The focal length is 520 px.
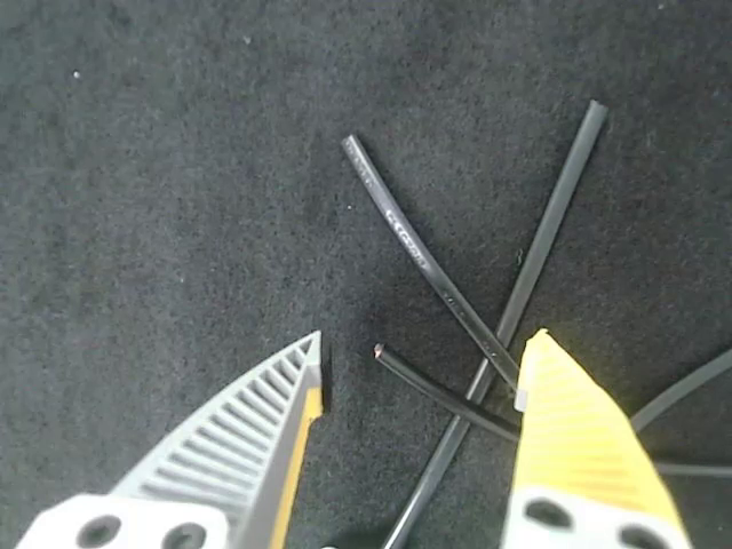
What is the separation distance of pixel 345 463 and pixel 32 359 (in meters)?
0.09

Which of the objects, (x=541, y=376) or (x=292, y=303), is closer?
(x=541, y=376)

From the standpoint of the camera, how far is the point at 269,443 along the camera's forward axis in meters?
0.09

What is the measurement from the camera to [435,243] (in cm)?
13.4

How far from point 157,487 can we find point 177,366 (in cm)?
6.7

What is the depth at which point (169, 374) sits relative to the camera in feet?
0.47

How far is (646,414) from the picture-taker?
0.451 feet

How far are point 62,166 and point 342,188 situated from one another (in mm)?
73

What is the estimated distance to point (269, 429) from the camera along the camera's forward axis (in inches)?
3.58

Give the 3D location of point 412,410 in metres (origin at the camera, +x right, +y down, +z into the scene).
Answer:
(0.016, 0.038, 0.141)

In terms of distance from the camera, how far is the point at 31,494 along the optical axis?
15.1 cm

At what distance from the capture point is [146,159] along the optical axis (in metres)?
0.14

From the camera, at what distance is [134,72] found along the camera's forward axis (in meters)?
0.13

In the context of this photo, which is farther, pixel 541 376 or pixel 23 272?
pixel 23 272

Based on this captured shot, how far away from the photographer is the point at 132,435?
146 millimetres

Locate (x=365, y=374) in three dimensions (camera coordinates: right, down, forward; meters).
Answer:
(0.003, 0.029, 0.140)

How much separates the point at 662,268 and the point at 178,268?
0.410 feet

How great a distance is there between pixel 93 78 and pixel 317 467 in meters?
0.12

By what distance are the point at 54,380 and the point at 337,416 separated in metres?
0.08

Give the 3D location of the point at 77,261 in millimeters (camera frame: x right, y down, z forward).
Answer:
(-74, -2, 140)

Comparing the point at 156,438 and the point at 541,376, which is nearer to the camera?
the point at 541,376
